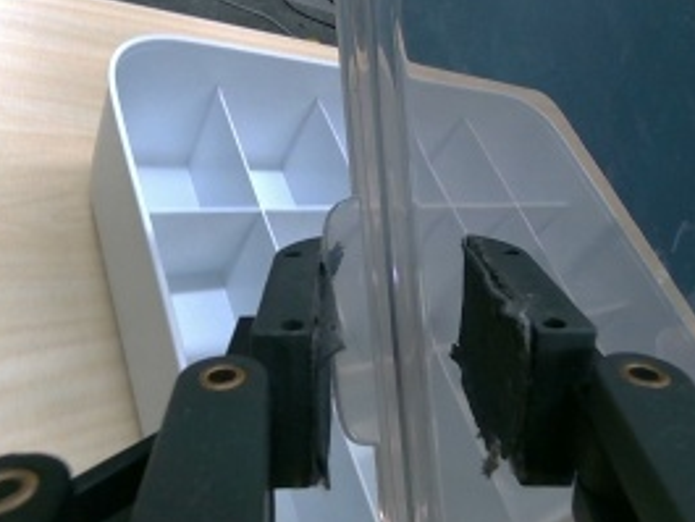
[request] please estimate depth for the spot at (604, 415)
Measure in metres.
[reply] about 0.066 m
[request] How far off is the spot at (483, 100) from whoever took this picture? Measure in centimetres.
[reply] about 16.0 cm
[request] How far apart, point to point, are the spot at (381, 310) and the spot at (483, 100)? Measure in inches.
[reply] about 3.5 in
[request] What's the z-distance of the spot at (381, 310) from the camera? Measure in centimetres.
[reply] about 9.5 cm
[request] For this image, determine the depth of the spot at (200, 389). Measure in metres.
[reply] about 0.067 m
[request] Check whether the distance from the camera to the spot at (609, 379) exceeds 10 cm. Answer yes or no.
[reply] no
